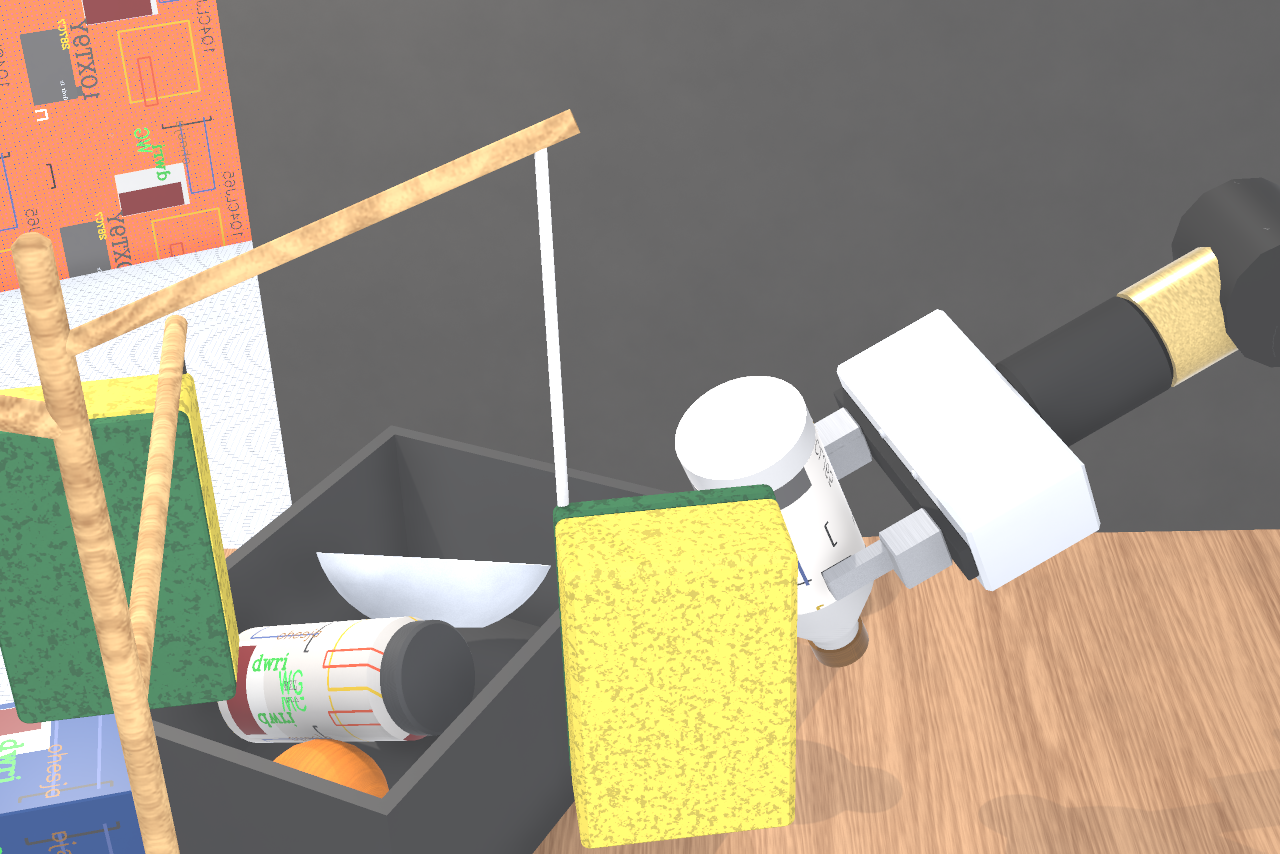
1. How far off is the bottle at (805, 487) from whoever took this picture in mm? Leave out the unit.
834
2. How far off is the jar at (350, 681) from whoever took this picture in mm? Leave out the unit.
923
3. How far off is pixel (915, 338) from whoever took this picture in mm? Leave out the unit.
927
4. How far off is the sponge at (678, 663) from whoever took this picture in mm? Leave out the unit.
439
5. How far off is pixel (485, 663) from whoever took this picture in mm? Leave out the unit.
1112
